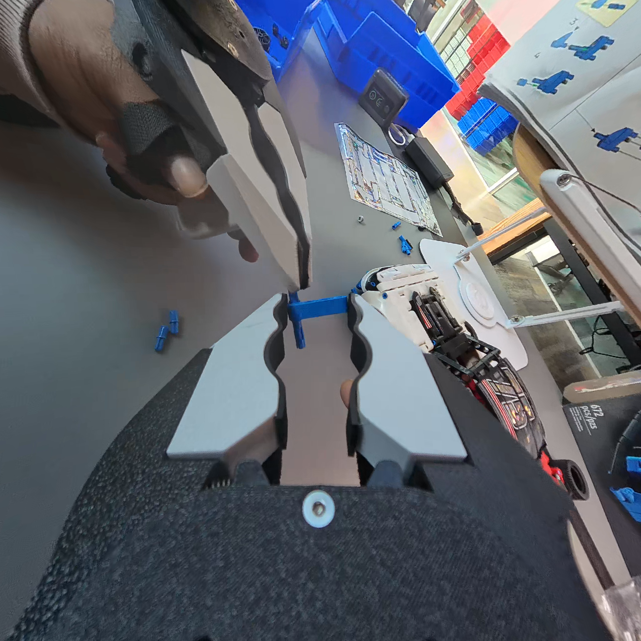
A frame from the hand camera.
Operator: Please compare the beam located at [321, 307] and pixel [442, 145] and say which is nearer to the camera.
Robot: beam located at [321, 307]
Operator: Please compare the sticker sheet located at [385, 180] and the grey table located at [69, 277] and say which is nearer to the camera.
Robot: grey table
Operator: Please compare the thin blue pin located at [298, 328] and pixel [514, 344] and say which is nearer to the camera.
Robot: thin blue pin located at [298, 328]
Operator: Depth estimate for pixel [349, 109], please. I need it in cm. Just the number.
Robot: 48.0
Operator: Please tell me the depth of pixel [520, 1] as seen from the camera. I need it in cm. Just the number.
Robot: 325.2
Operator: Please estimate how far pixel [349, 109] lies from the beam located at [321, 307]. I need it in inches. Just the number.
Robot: 20.0
